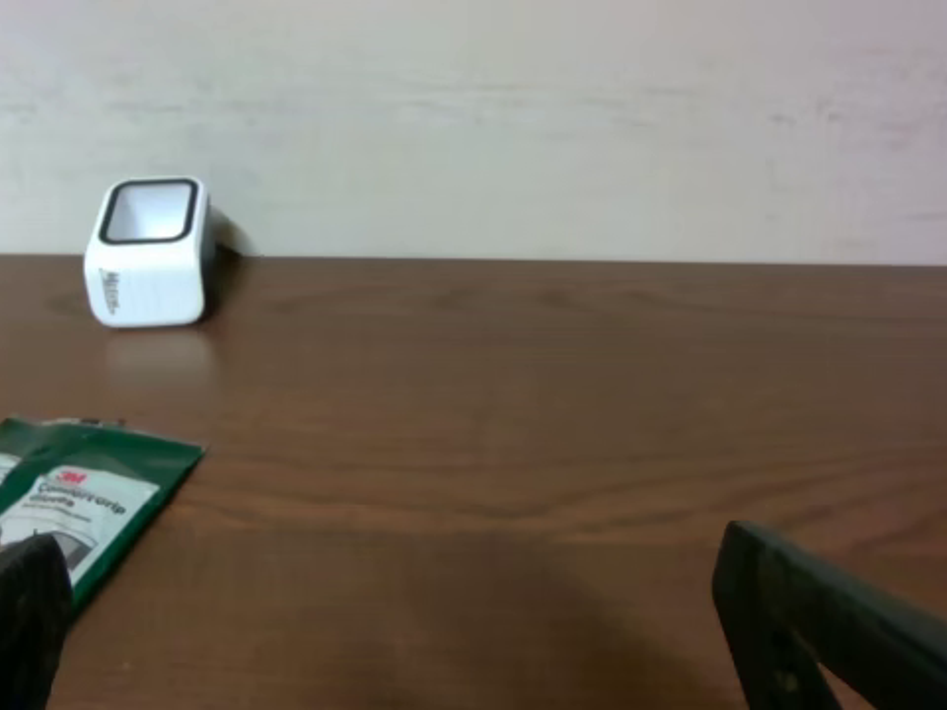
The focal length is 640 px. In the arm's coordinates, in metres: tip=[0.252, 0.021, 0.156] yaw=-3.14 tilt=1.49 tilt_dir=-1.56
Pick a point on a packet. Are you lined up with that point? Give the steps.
Packet: at (73, 480)
Where the gripper would land if it went straight down: below the picture
Error right in the picture ≈ -0.167 m
Error up in the picture ≈ 0.189 m
Picture right, in the arm's axes = (cos(yaw), sin(yaw)) = (cos(-3.14), sin(-3.14)) = (-1.000, -0.002)
Picture up, in the arm's axes = (-sin(yaw), cos(yaw)) = (0.002, -1.000)
Move = error right * picture right + error up * picture up = -0.167 * (-1.000, -0.002) + 0.189 * (0.002, -1.000) = (0.167, -0.189) m
Goal = tip + move = (0.252, 0.021) + (0.167, -0.189) = (0.419, -0.168) m
Distance to move = sqrt(0.167^2 + (-0.189)^2) = 0.252 m
Lined up (within 0.02 m)? 0.252 >= 0.02, so no
